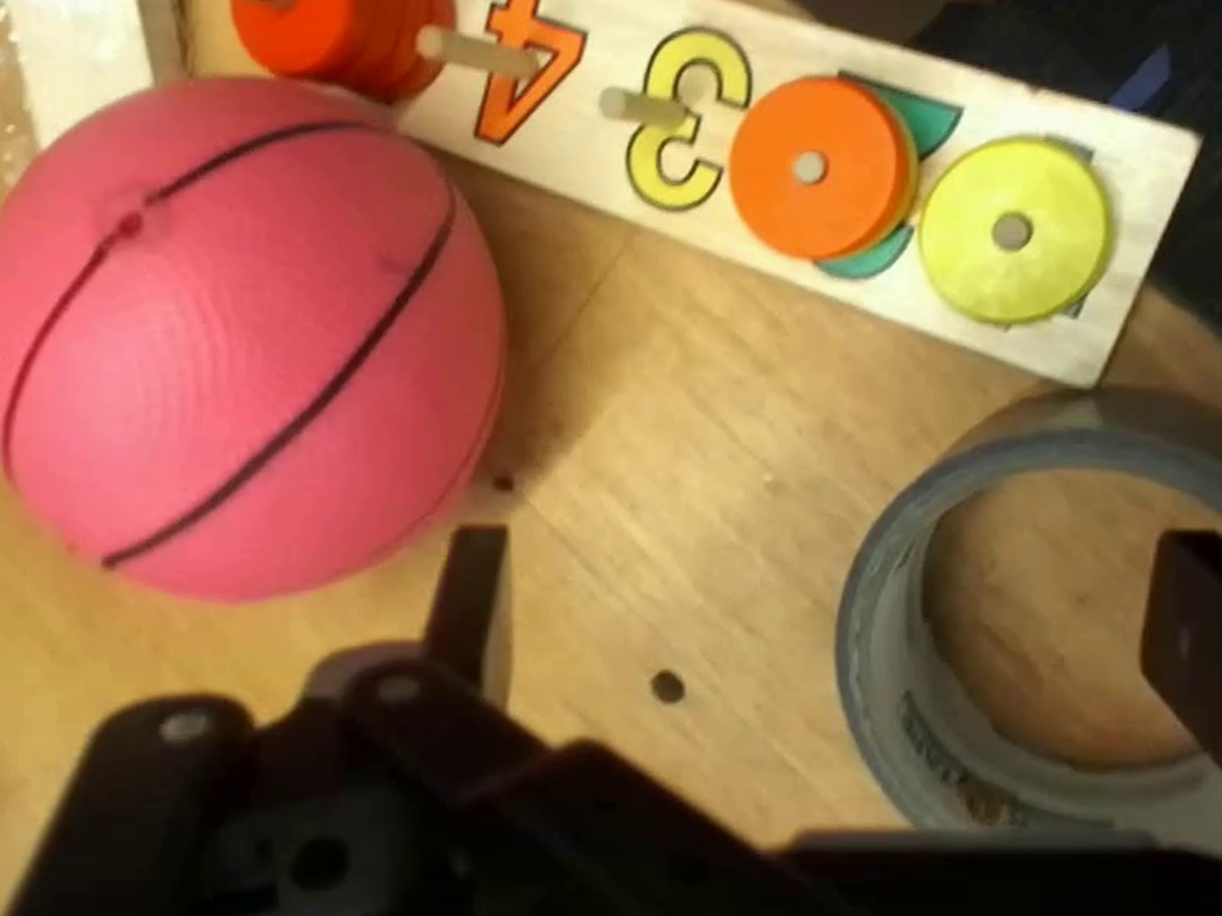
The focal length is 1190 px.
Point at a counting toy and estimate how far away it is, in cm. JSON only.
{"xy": [903, 181], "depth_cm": 23.7}
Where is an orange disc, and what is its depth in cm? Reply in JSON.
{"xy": [824, 148], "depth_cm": 24.0}
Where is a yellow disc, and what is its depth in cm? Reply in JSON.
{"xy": [1012, 238], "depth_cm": 23.6}
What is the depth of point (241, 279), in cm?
22.6
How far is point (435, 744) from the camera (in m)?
0.11
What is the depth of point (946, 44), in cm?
108.6
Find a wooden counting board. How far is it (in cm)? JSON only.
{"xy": [658, 54], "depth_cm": 27.5}
